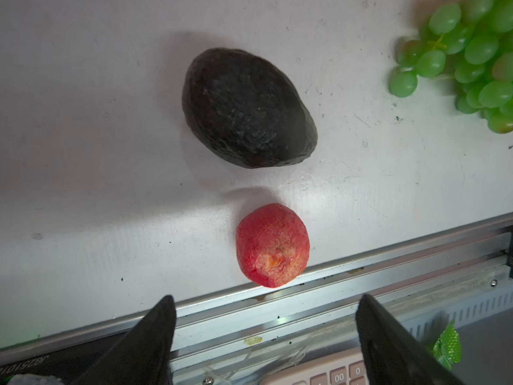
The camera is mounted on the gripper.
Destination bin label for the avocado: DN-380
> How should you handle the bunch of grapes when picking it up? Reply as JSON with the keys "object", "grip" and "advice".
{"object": "bunch of grapes", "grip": "gentle", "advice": "Lift it slowly with light pressure so that no grapes are squashed or pulled off."}
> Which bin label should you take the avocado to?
DN-380
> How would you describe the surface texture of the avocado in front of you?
Bumpy and slightly wrinkled
> Moving forward 7 cm along where it's aimed, does the hand stay short of the metal rail at (391, 260)? Return a boolean.
True
> How far sideways must you move the gripper to be aligned with the metal rail at (391, 260), in cm? Count right as positive.
13.9
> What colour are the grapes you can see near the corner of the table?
The grapes are green.
